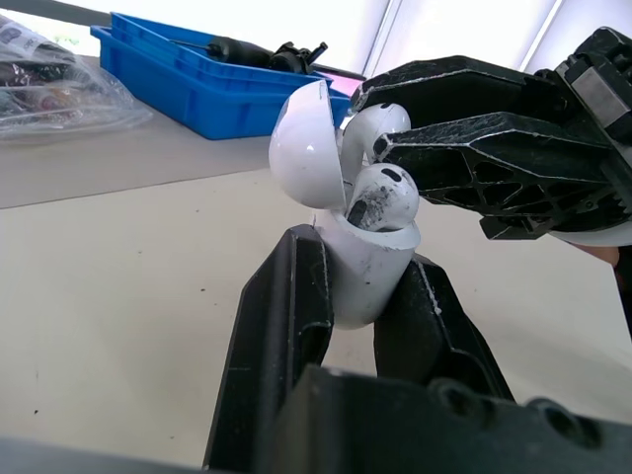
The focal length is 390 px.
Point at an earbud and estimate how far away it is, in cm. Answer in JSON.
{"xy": [385, 199], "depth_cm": 7.1}
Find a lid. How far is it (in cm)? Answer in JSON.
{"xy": [303, 150], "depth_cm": 6.8}
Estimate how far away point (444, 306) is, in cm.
6.7
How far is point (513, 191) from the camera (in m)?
0.10
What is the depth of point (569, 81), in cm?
11.7
